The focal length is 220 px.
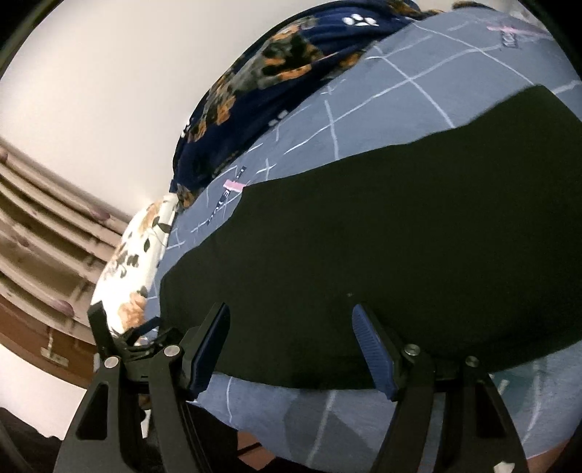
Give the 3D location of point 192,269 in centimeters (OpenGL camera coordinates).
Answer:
(-15.7, -3.7, -33.1)

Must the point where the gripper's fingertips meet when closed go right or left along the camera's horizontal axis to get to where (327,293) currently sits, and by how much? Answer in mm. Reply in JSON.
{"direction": "right", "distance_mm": 26}

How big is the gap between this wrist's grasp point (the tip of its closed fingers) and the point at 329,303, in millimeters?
33

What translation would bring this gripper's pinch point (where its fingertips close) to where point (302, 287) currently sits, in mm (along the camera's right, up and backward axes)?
(9, 4, -44)

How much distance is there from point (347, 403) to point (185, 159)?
2.091 feet

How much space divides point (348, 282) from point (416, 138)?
137 millimetres

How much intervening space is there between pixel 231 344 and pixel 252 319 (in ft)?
0.131

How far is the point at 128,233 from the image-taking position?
824 millimetres

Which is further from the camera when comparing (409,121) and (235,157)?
(235,157)

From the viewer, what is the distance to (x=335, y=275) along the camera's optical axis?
0.511 ft

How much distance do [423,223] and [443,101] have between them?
14.5cm

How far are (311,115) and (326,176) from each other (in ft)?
0.600

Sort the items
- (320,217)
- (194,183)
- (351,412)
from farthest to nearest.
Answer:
(194,183)
(320,217)
(351,412)

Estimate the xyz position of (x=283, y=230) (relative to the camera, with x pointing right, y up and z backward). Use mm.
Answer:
(-7, 15, -220)

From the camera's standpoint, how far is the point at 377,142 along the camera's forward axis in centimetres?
18.8

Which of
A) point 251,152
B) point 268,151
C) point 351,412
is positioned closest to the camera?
point 351,412

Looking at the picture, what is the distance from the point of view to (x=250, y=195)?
28.6cm

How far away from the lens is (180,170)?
0.564 m

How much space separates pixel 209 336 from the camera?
84 millimetres

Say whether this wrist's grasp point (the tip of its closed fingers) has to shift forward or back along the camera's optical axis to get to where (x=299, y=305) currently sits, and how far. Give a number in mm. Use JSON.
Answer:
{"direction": "forward", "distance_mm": 38}

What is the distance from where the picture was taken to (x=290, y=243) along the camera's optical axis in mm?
206

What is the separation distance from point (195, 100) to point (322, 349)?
2.333 feet

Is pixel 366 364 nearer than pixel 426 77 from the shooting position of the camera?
Yes

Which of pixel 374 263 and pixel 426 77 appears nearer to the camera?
pixel 374 263

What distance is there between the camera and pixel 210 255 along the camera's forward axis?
1.004 feet

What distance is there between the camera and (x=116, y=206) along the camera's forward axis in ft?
3.069

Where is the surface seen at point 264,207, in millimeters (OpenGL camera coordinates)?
(-30, 45, -257)
